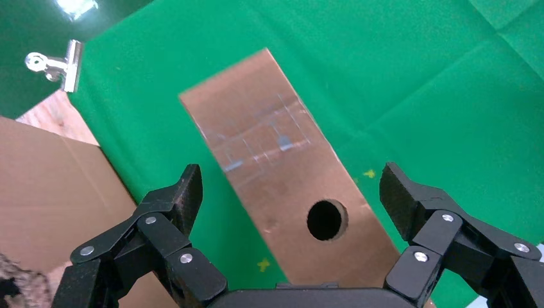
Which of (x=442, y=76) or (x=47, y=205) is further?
(x=442, y=76)

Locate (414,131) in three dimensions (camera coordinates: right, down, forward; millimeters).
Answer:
(202, -37, 396)

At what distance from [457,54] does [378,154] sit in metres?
0.194

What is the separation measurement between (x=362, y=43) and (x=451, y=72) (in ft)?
0.458

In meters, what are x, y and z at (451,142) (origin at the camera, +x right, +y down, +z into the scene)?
(0.258, -0.021, 0.399)

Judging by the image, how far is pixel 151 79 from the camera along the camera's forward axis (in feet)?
1.237

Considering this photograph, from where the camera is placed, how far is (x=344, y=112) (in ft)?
1.283

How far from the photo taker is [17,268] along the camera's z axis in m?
0.161

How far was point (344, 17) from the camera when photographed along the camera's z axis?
401 mm

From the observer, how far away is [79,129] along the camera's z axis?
366mm

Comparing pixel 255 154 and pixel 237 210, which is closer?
pixel 255 154

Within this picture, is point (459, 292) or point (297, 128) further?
point (459, 292)

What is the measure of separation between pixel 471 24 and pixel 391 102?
178 mm

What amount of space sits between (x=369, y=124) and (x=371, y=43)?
0.389 feet

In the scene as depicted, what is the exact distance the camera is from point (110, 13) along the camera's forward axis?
1.244ft

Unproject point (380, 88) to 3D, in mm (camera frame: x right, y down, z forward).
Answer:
(153, -99, 397)

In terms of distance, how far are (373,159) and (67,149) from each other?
370 millimetres

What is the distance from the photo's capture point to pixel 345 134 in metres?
0.389

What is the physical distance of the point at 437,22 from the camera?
411 millimetres

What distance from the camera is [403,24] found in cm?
40.7

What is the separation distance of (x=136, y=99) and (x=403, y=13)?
15.78 inches
